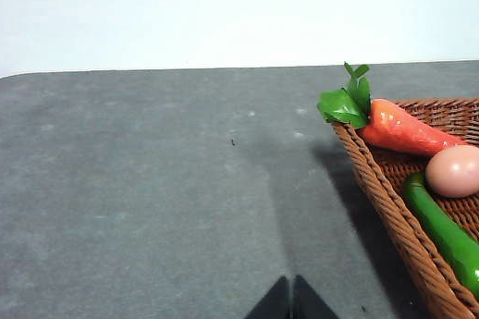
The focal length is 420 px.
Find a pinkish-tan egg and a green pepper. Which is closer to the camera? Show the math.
Pinkish-tan egg: at (458, 171), depth ≈ 34.6 cm
Green pepper: at (476, 268), depth ≈ 25.3 cm
Depths: 25.3 < 34.6
Closer: green pepper
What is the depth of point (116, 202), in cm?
37.3
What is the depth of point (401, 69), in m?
0.73
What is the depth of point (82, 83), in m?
0.64
